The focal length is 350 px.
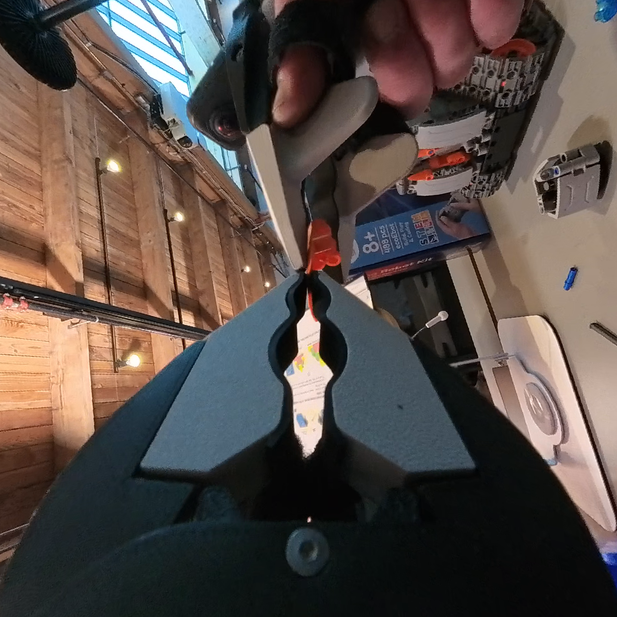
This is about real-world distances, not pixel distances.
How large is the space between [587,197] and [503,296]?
0.813ft

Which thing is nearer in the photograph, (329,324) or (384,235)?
(329,324)

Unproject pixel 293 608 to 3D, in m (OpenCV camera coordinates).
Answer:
(-0.002, 0.038, 0.044)

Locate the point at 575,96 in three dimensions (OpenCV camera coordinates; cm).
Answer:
(18.6, -14.8, 24.1)

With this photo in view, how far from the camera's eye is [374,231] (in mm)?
477

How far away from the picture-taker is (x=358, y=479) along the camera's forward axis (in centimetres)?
7.0

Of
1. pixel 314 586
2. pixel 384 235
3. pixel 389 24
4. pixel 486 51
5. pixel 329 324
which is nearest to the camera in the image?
pixel 314 586

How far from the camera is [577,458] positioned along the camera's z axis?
0.37 metres

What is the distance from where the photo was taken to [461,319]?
1.53m

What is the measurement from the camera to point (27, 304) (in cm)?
217.2

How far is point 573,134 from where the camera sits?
0.25 m

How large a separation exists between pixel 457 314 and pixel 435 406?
159.8 centimetres

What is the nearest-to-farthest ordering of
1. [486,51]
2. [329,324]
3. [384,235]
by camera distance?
1. [329,324]
2. [486,51]
3. [384,235]

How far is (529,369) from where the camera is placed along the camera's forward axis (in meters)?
0.43

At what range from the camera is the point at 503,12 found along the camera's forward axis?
0.14 meters

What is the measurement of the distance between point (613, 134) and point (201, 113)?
0.27 meters

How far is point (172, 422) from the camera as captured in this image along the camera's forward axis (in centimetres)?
7.3

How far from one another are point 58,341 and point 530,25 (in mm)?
3325

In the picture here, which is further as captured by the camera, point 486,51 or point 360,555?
point 486,51

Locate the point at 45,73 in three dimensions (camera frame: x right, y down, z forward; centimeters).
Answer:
(-100.3, -89.4, 133.4)

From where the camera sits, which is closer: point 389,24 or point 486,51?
point 389,24

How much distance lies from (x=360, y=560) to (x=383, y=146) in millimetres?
173

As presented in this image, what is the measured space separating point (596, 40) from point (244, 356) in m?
0.29
